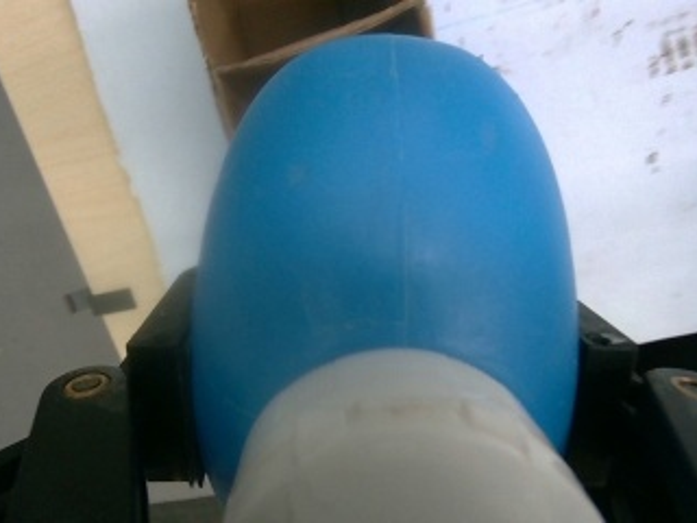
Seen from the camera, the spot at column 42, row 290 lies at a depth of 112 centimeters.
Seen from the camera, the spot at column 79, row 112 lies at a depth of 38 centimeters.
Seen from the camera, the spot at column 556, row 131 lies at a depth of 38 centimeters.
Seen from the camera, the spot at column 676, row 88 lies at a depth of 38 centimeters.
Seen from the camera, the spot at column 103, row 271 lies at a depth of 43 centimeters.
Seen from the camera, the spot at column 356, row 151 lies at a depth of 7 centimeters.
